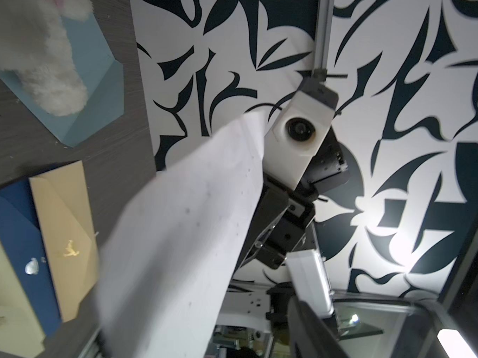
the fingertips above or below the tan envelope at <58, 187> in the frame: below
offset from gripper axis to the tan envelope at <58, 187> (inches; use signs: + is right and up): [-10, -3]
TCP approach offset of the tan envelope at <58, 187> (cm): 25
